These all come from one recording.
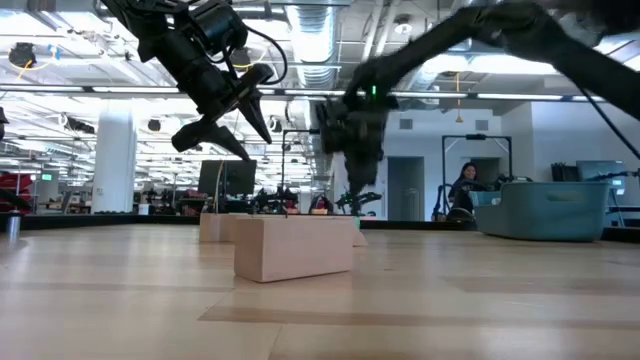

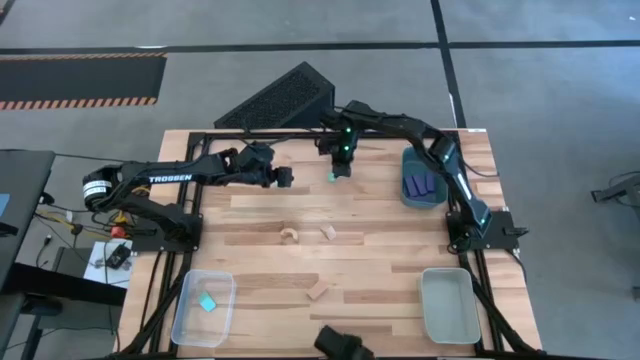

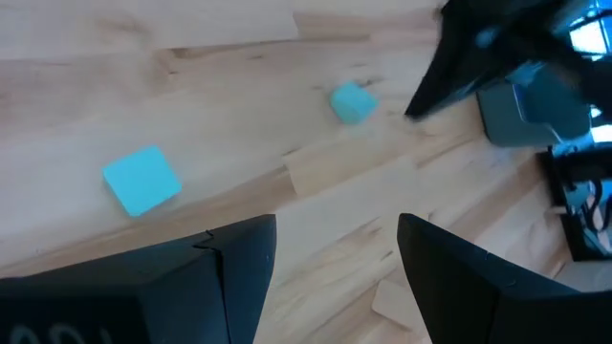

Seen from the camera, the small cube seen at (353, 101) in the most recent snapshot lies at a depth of 291 mm.
